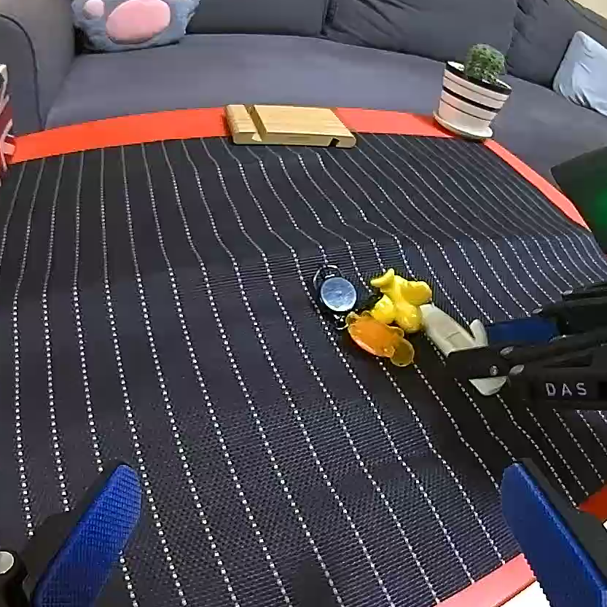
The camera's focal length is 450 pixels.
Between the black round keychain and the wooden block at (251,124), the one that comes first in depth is the black round keychain.
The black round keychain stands 0.6 in high.
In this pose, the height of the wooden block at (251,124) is 0.6 in.
